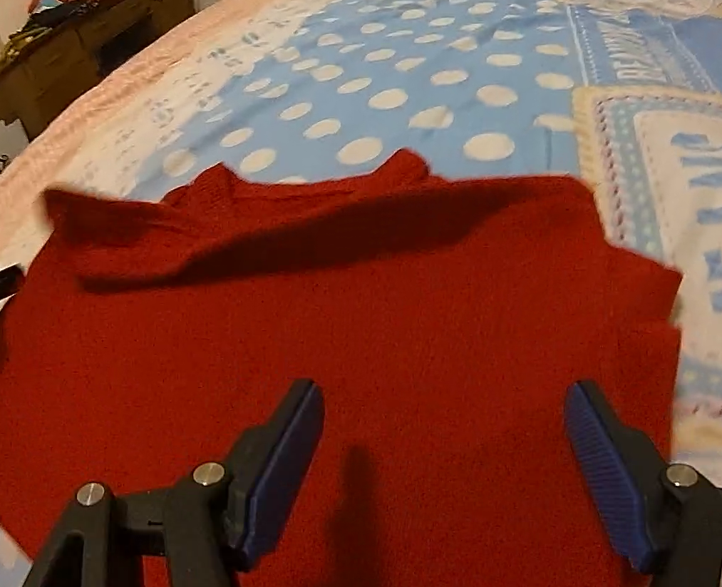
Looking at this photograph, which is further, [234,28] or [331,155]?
[234,28]

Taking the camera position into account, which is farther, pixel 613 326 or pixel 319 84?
pixel 319 84

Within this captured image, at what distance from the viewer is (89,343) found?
21.5cm

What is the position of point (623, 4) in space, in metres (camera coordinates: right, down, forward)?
(0.333, -0.389, 0.410)

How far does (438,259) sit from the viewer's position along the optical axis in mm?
188

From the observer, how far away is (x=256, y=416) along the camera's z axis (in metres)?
0.163

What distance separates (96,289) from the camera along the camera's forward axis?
245 mm

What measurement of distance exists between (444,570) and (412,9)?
0.616m

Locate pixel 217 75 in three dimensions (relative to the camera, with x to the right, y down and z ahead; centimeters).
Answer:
(-19.6, -27.3, 49.4)

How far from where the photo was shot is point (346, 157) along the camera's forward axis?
289 mm

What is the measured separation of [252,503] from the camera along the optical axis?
0.237 feet

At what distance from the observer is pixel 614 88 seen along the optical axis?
0.903 ft

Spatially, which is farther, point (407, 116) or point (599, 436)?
point (407, 116)

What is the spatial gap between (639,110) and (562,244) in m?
0.177

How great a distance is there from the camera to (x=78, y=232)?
26.3cm

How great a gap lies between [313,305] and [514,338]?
0.283ft

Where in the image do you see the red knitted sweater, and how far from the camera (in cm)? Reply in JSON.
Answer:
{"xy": [323, 351], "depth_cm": 17.4}

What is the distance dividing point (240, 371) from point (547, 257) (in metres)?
0.139

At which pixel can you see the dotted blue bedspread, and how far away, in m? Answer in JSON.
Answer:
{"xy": [438, 80], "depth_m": 0.333}
